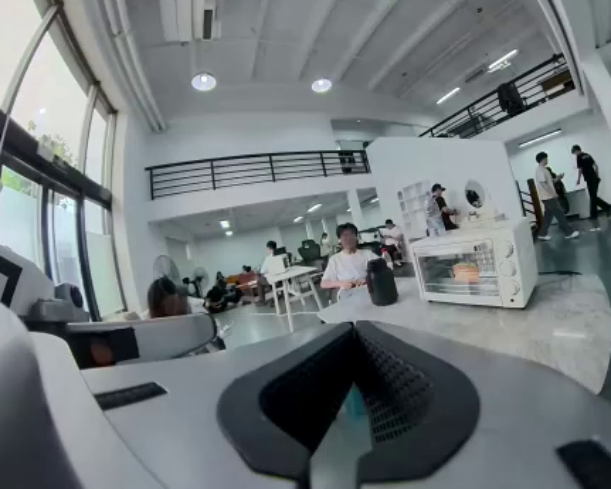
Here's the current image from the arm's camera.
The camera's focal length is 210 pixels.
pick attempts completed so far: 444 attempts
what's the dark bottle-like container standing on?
the pale marbled table
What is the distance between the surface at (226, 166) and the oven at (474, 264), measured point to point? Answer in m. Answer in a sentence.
The estimated distance from the oven at (474, 264) to the surface at (226, 166) is 5.04 m.
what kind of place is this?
a big indoor workspace with a mezzanine
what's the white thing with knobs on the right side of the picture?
it's a white toaster oven.
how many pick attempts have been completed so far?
444 pick attempts have been completed so far.
